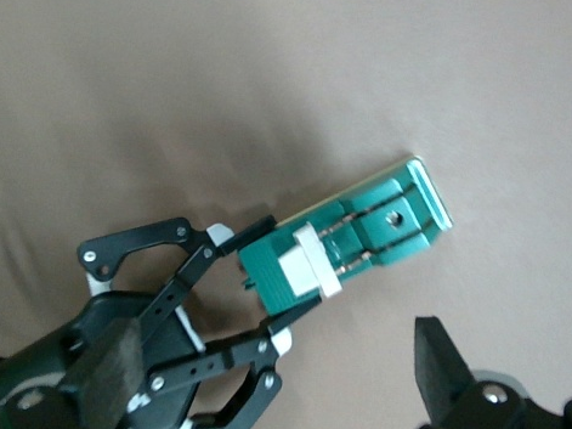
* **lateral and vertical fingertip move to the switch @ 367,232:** 4.4 cm right, 1.2 cm up
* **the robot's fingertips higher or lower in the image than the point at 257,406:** higher
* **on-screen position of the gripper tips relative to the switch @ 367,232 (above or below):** below
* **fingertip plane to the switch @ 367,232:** 8.7 cm
